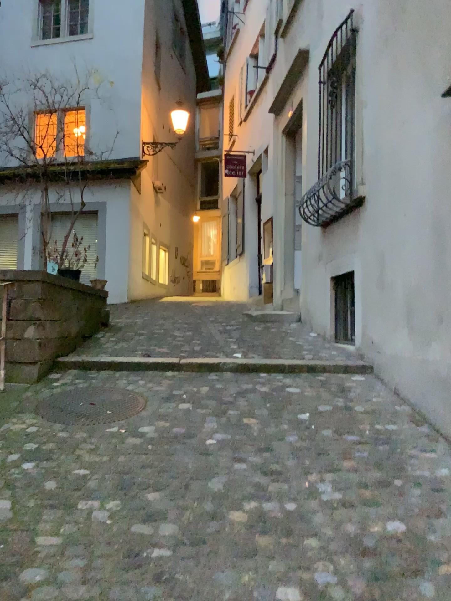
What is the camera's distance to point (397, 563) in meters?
1.95

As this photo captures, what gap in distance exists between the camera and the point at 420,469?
8.79 ft

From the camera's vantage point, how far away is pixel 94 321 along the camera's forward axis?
4.97m

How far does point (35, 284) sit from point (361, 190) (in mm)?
3045

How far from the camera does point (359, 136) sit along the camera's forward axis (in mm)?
4738

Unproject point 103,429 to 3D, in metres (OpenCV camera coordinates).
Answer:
(-0.73, 0.82, 3.01)

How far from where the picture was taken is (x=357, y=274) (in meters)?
4.96

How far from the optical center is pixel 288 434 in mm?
3092

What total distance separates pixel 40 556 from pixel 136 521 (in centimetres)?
40

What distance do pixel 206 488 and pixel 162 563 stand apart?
1.89 feet

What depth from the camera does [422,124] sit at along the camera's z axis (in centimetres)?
335

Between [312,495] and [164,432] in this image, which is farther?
[164,432]

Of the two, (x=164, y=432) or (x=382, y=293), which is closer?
(x=164, y=432)

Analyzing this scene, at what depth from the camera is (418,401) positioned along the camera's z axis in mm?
3328

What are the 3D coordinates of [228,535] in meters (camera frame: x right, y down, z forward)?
(0.01, 1.00, 2.07)

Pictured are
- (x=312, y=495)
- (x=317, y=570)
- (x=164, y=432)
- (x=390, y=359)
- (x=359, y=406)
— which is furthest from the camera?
(x=390, y=359)

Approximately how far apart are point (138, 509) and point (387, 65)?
374 cm

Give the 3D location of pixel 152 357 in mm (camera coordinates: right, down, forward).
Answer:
(-654, 573, 4539)

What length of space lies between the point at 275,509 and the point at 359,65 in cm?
403

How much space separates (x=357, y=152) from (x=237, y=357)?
7.42 feet

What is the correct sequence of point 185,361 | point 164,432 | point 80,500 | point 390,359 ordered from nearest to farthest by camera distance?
point 80,500 → point 164,432 → point 390,359 → point 185,361

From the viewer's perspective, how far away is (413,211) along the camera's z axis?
3.47 meters

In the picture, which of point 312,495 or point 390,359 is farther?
point 390,359
